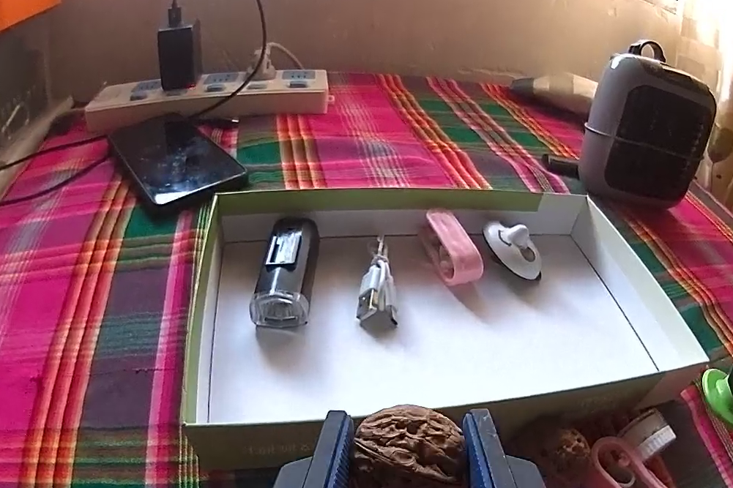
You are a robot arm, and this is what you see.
Quick check: width of the pink clip at pixel [449, 249], in cm? Reply in plain English.
Maybe 2.7 centimetres.
Which is farther away in this picture, the power strip or the shallow green-and-white box? Reply in plain English.
The power strip is further away.
Which is closest to the camera between the phone and the pink clip at pixel [449, 249]? Reply in plain English.
That would be the pink clip.
What is the longest measurement of the pink clip at pixel [449, 249], in cm? Reply in plain English.
Roughly 4.8 centimetres at its longest.
Can you measure the pink clip at pixel [449, 249] to the shallow green-and-white box at pixel [592, 337], in cm? Reply in plain English.
~9.7 centimetres
If you stretched a string from the phone at pixel [169, 159] straight to the power strip at pixel [295, 90], how long would it be, in cm? Reply in plain English.
approx 14.9 centimetres
